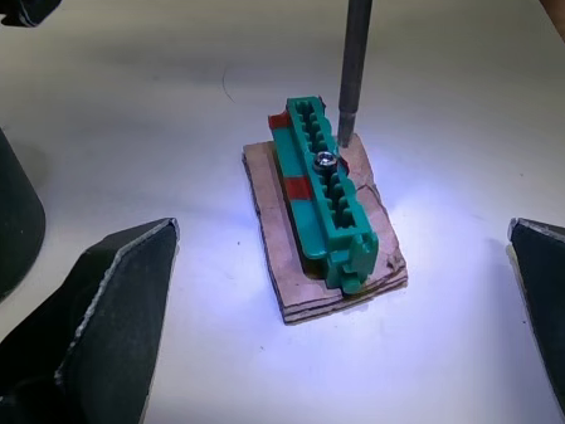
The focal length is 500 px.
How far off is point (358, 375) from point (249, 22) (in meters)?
0.133

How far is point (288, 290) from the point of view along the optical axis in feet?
0.323

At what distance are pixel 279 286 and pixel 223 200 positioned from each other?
30 mm

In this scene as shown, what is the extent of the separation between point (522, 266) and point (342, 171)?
4.1 cm

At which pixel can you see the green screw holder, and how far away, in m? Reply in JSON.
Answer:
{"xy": [329, 193], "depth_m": 0.099}

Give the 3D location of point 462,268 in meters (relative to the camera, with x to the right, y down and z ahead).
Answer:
(0.039, 0.012, 0.103)

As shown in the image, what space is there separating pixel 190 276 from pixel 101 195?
0.112ft

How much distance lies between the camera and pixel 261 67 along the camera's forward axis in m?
0.155

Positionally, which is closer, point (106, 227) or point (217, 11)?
point (106, 227)

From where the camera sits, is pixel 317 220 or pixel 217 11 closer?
pixel 317 220

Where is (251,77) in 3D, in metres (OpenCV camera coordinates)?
(-0.010, -0.042, 0.152)

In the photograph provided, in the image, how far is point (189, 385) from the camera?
0.089 m

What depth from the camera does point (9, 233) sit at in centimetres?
9.9

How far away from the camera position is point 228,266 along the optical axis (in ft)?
0.350

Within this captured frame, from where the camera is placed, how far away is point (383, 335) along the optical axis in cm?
9.4

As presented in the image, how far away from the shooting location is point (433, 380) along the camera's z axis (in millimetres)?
88

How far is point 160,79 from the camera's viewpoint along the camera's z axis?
15.2cm
